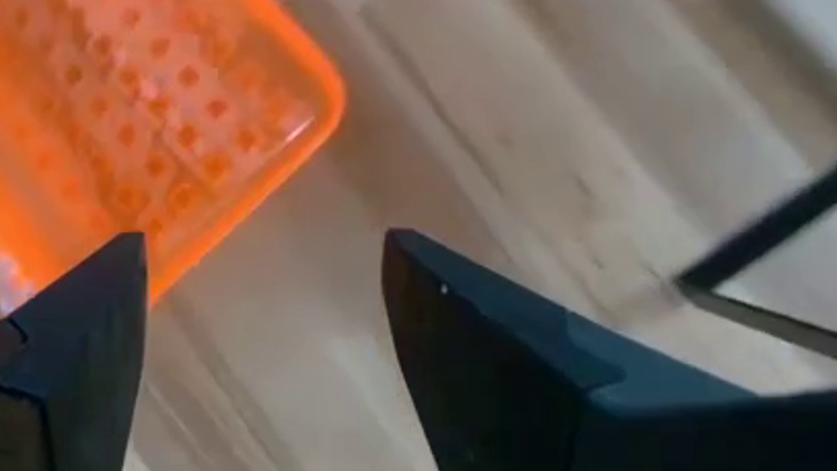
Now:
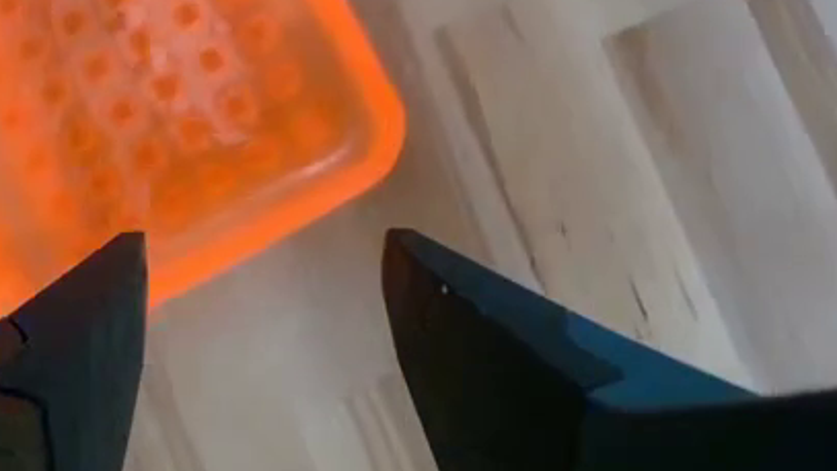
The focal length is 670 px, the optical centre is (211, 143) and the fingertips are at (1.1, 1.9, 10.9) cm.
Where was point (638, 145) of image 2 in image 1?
[542, 52]
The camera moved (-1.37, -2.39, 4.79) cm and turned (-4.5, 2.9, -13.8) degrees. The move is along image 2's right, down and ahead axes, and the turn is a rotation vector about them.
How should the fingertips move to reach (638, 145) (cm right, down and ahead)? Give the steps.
In image 1: (542, 52)
Lens distortion: small
Without the rotation = (542, 52) rotated by (4.5, -2.9, 13.8) degrees = (522, 78)
Shift in x = 522 - 638 = -116 px
Pixels from centre = 522 - 211 = 311 px
Depth = (focal length * move right - pixels from centre * move ahead) / shift = (670 * (-1.37) - 311 * 4.79) / (-116) = (-917.9 - 1489.69) / (-116) = -2407.59 / (-116) = 20.8 cm
Right of the camera ≈ 13.4 cm
Down from the camera ≈ 0.0 cm
From the fingertips = (right, down, depth) - fingertips = (13.4, 0.0, 20.8) - (1.1, 1.9, 10.9) = (12.3, -1.9, 9.9) cm
Would the fingertips close on that exact spot? no
